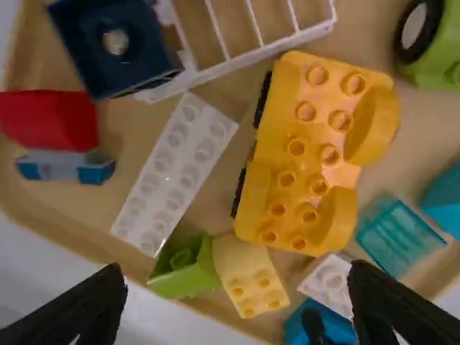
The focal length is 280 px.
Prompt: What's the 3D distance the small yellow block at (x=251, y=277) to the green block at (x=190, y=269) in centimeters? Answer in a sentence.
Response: The 3D distance between the small yellow block at (x=251, y=277) and the green block at (x=190, y=269) comes to 3.5 centimeters.

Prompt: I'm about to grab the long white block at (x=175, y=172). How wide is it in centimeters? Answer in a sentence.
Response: The long white block at (x=175, y=172) is approximately 3.2 centimeters in width.

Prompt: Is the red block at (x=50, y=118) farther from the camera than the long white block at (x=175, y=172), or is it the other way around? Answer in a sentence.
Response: Between the red block at (x=50, y=118) and the long white block at (x=175, y=172), the greater distance from the camera belongs to the long white block.

